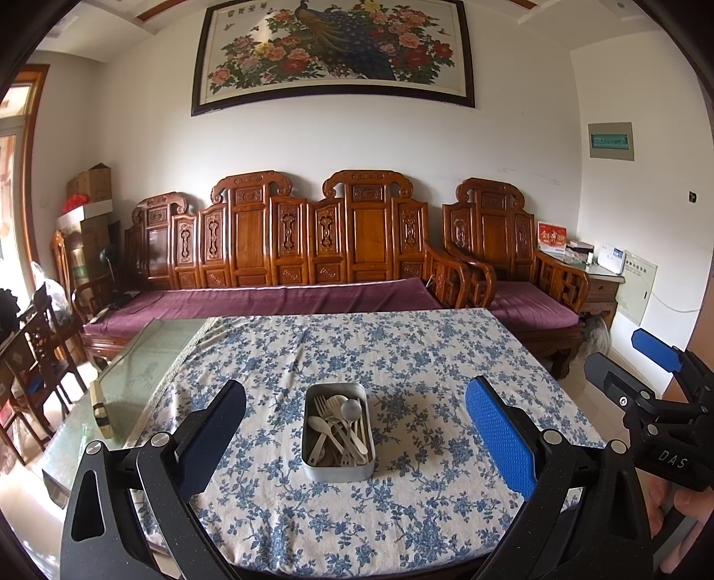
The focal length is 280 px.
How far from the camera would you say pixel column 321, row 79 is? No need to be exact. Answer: 1.2 m
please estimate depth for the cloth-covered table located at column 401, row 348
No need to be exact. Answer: 0.8 m
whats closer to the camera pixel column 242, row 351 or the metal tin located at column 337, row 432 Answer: the metal tin located at column 337, row 432
